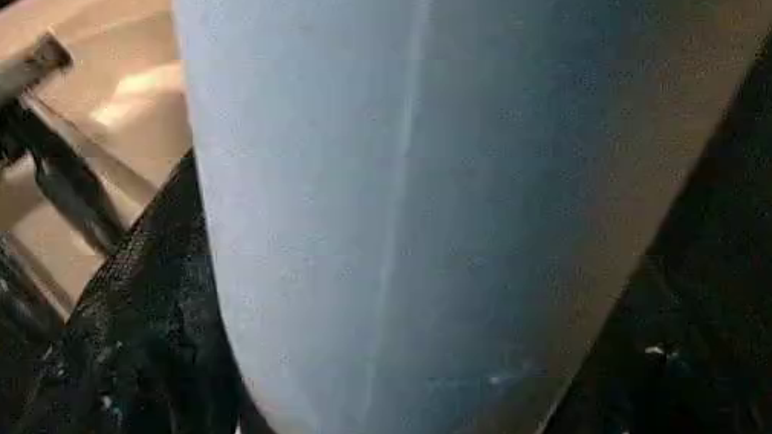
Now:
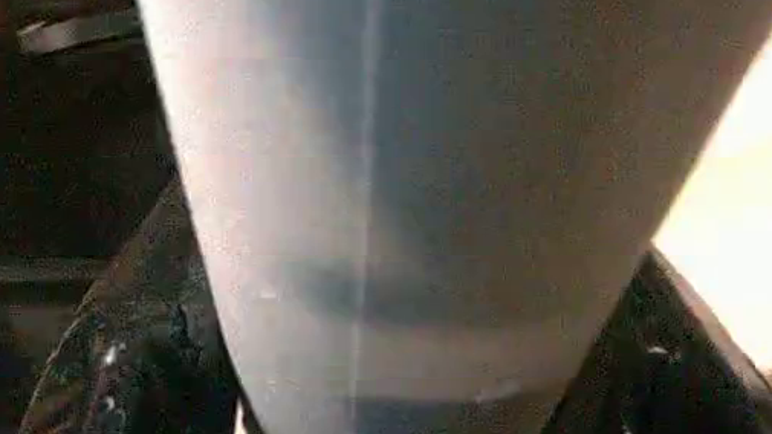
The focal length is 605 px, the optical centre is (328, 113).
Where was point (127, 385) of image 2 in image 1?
on the gripper
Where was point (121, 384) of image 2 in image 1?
on the gripper
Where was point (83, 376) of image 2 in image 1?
on the gripper
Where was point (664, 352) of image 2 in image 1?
on the gripper
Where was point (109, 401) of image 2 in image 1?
on the gripper
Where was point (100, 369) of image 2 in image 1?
on the gripper
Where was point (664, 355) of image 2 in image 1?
on the gripper
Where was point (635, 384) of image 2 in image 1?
on the gripper
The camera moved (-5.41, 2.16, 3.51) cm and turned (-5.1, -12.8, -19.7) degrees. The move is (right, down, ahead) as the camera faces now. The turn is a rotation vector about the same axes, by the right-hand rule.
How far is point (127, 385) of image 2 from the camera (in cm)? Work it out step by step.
Same point in image 1: it moves with the camera, so can't triangulate
Depth ≈ 6.5 cm
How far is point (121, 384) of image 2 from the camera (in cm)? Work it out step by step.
Same point in image 1: it moves with the camera, so can't triangulate
Depth ≈ 6.5 cm
